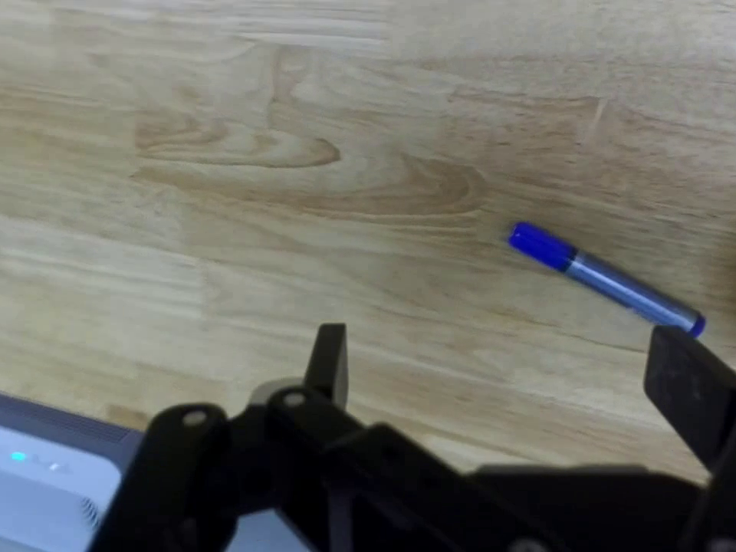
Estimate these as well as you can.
| depth to the blue marker at pixel [607, 280] | 330 millimeters |
| camera depth of the spot at [268, 164] | 377 millimeters |
| the spot at [418, 142] vs the spot at [78, 129] nearer | The spot at [418, 142] |
| depth of the spot at [377, 289] | 389 millimeters |
| straight-line distance the blue marker at pixel [607, 280] to the spot at [418, 142] | 141 millimeters |
| the spot at [481, 252] observed depth | 360 millimeters |
| range the spot at [268, 164] to the spot at [377, 289] | 111 millimeters |
